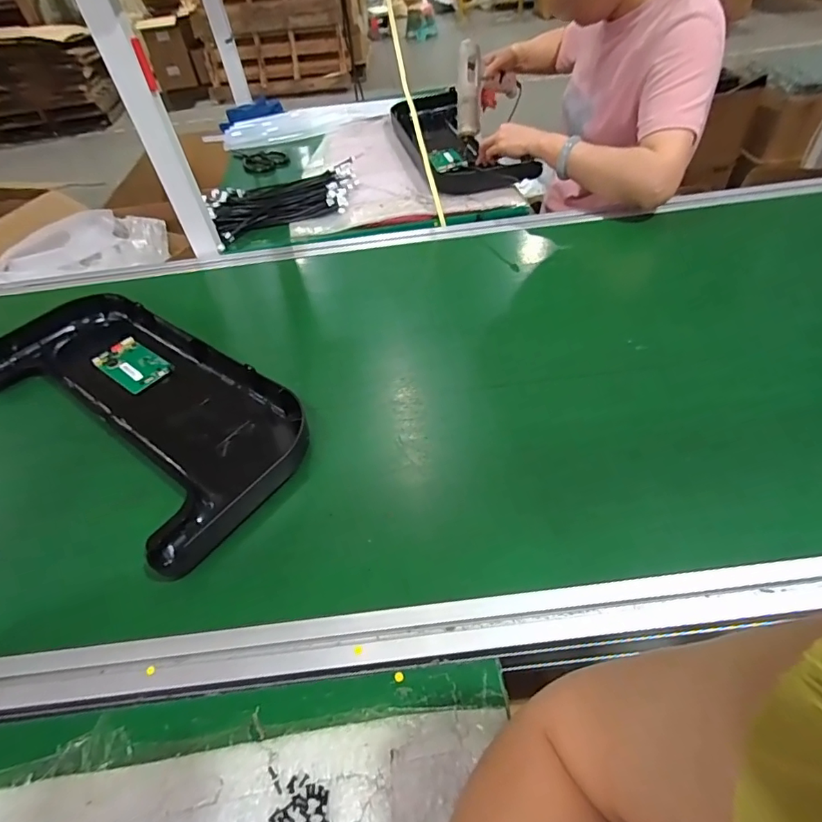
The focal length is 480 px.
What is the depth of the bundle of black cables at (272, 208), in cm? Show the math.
Opposite edges: (211, 220), (353, 177)
Actual size ≈ 28.2 cm
Size in the image = sqrt((353 - 211)^2 + (220 - 177)^2) = 148 px
Distance from the camera = focal length * actual size / size in the image = 480 * 28.2 / 148 = 91.5 cm
